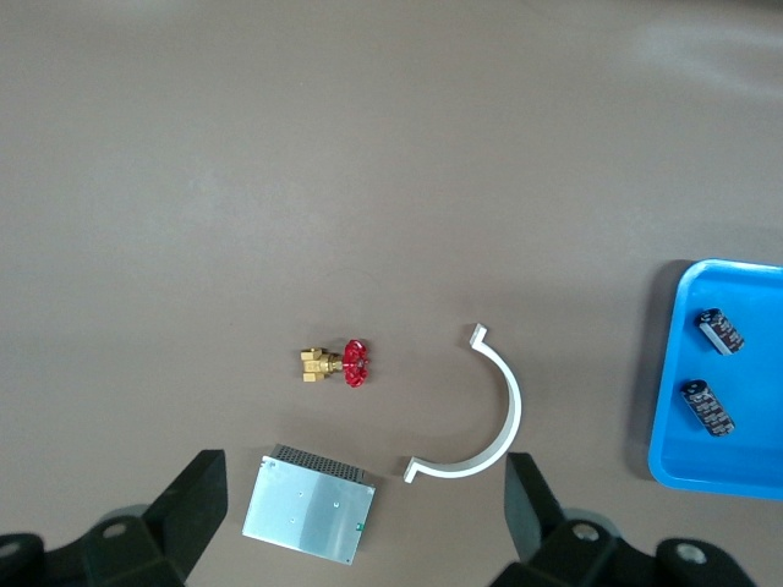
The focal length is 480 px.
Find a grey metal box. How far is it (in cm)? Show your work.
Position in the image: (311, 500)
Edges: (255, 488), (365, 519)
Apparent span = √((365 − 255)² + (519 − 488)²) = 114 px
Real span ≈ 12.7 cm
Distance from the camera = focal length × real span ÷ apparent span = 480 × 12.7 ÷ 114 = 53.5 cm
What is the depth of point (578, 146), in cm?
52.6
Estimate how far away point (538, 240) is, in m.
0.536
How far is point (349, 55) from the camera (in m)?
0.517
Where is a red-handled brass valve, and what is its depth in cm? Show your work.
Position in the image: (319, 363)
Edges: (304, 363), (367, 363)
Apparent span = 367 − 304 = 63 px
Real span ≈ 7.1 cm
Distance from the camera = focal length × real span ÷ apparent span = 480 × 7.1 ÷ 63 = 54.1 cm
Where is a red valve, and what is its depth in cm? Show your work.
Position in the image: (355, 357)
Edges: (356, 340), (356, 387)
Apparent span = 387 − 340 = 47 px
Real span ≈ 5.0 cm
Distance from the camera = focal length × real span ÷ apparent span = 480 × 5.0 ÷ 47 = 51.1 cm
